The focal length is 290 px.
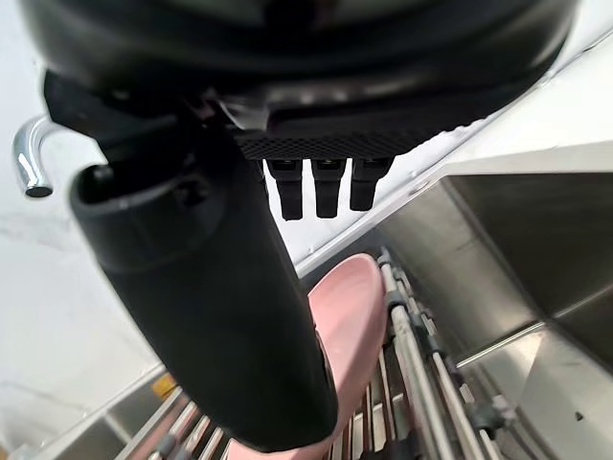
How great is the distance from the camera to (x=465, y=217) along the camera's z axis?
299 millimetres

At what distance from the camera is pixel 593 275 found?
0.558ft

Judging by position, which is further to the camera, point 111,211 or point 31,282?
point 31,282

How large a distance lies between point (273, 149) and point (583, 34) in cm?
54.9

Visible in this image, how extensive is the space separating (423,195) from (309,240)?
24.6 centimetres

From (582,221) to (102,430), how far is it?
29.22 inches

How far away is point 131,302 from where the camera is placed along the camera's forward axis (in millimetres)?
53

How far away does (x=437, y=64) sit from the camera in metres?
0.046

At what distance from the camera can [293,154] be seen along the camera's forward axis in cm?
7.7

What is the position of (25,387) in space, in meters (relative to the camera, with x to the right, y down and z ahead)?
(-0.672, 0.364, 0.662)

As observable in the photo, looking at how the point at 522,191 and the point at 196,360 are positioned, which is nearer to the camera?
the point at 196,360

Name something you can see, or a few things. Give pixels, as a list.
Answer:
- plate (350, 307)

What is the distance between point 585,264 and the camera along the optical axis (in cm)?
17.0

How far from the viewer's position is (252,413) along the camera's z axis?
7.1 cm

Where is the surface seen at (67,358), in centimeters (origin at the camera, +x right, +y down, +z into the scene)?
(-53.4, 27.7, 63.0)

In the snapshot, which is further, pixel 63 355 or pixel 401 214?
pixel 63 355

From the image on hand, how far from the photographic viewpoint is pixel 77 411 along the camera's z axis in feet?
2.261
